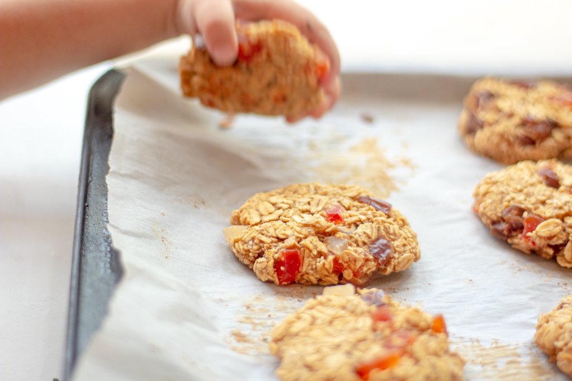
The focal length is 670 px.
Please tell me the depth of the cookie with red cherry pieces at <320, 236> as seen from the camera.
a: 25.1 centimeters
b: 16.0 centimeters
a
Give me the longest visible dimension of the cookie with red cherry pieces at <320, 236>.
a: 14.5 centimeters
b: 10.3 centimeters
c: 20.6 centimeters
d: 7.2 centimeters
d
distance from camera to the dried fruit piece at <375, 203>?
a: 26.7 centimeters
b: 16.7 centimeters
a
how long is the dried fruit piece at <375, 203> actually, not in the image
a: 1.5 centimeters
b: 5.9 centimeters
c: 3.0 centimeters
a
